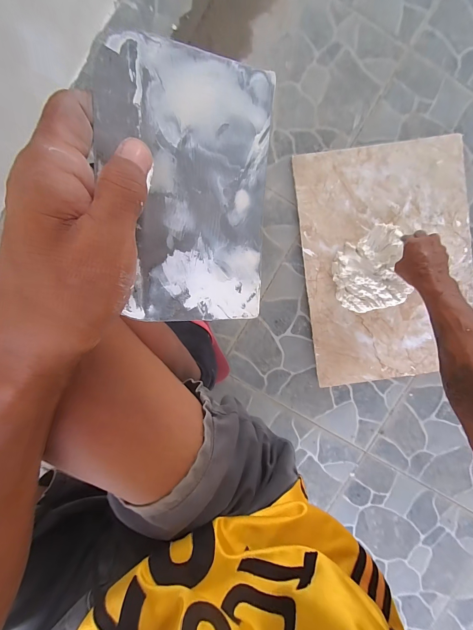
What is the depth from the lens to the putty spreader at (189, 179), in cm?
16.2
